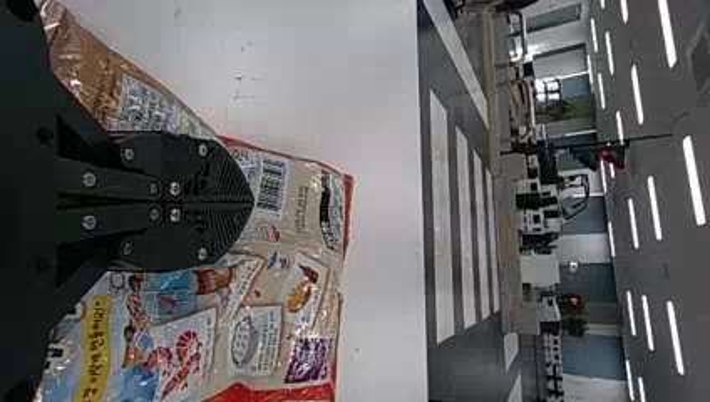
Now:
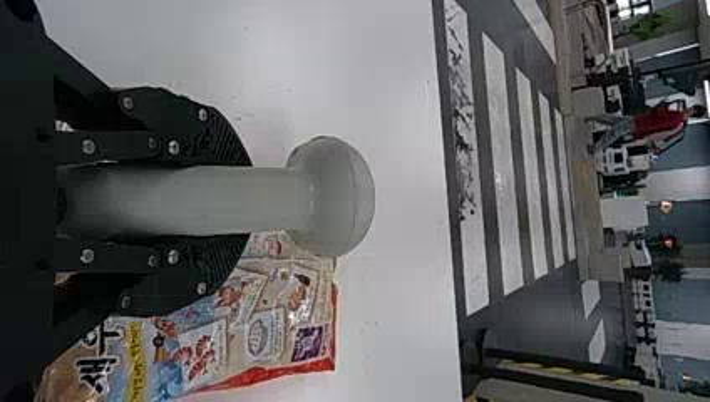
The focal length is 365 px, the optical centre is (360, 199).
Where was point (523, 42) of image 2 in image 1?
[463, 106]
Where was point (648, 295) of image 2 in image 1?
[557, 349]
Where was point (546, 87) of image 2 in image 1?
[480, 149]
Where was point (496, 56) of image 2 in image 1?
[441, 113]
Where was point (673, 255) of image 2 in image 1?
[578, 312]
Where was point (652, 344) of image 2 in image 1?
[560, 397]
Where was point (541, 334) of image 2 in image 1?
[468, 385]
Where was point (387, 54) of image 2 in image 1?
[382, 63]
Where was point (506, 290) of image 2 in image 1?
[439, 339]
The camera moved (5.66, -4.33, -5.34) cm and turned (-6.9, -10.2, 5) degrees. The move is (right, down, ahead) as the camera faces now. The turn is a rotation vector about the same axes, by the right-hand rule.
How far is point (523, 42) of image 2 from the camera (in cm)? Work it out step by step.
In image 1: (463, 106)
Lens distortion: small
Corrected for the turn = (463, 106) rotated by (6.9, 10.2, -5) degrees = (532, 36)
Shift in x = 532 - 523 = 9 px, too small to triangulate
Depth by eye ~ 418.8 cm
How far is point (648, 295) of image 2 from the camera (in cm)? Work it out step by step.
In image 1: (557, 349)
Lens distortion: small
Corrected for the turn = (557, 349) rotated by (6.9, 10.2, -5) degrees = (652, 293)
Shift in x = 652 - 648 = 4 px, too small to triangulate
Depth by eye ~ 1138.0 cm
